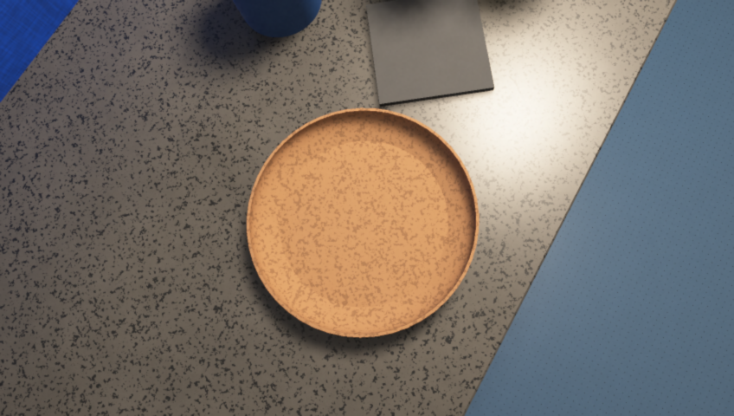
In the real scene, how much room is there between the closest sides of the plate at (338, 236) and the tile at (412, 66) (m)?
0.02 metres.

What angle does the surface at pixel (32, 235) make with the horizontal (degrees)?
0°.

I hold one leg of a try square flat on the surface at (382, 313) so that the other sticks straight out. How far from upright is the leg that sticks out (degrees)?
24°.

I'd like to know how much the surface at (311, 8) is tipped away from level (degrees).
87°.

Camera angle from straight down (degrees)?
13°.

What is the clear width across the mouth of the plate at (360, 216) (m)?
0.19 metres.

